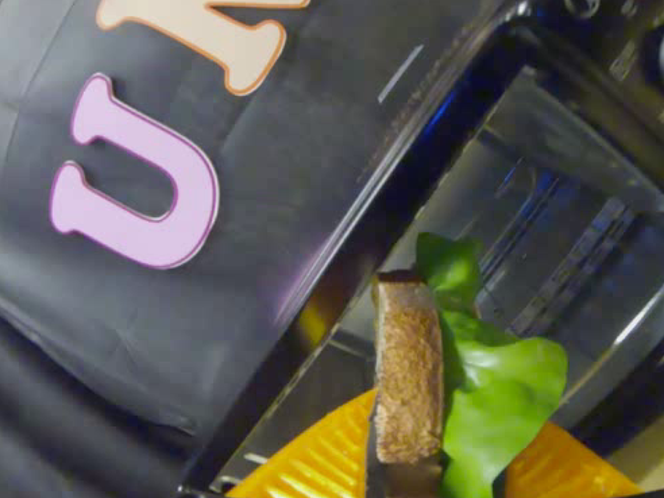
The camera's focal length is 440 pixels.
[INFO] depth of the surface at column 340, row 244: 5 in
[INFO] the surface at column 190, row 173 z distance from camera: 24 in
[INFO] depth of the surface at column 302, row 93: 22 in
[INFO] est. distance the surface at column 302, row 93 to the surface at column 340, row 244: 20 in
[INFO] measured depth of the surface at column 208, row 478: 6 in
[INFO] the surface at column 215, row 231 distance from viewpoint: 26 in
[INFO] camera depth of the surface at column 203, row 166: 24 in
